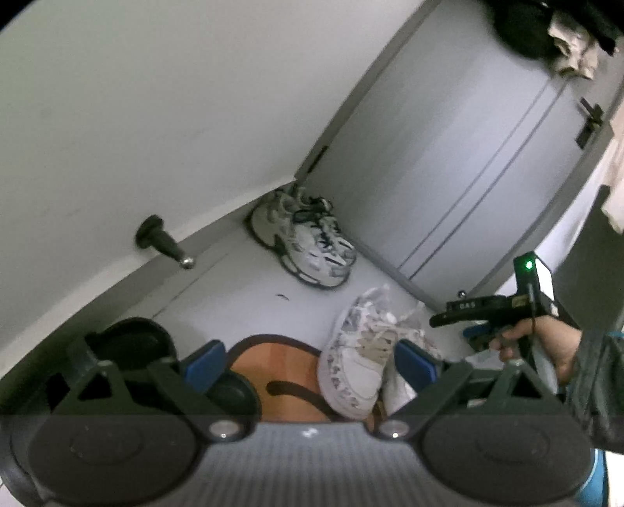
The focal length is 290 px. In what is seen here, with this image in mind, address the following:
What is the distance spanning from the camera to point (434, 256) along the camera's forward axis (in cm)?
90.6

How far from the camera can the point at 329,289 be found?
67.7cm

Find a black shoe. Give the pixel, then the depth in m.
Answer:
(132, 344), 0.270 m

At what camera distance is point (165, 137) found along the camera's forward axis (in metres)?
0.225

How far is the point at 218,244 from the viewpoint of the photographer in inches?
22.24

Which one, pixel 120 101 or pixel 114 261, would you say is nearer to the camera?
pixel 120 101

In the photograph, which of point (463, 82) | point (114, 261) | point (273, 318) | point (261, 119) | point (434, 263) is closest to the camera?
point (114, 261)

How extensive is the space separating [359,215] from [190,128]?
0.732 m

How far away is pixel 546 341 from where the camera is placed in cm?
30.4

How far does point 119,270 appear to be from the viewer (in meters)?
0.277

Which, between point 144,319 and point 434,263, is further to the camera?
point 434,263

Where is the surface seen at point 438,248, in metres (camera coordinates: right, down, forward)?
(0.426, -0.090, 0.892)

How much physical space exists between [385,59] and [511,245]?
733mm

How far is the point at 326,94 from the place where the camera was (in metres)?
0.583

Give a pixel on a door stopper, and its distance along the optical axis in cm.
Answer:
[164, 242], 29.9 cm

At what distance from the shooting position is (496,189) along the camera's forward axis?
75.8cm

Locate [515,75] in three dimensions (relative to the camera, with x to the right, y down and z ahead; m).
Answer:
(0.660, -0.639, 0.575)

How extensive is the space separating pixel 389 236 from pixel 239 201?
0.549m

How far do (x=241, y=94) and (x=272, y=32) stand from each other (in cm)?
8.7

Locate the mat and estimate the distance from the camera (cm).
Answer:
[281,362], 43.4 cm
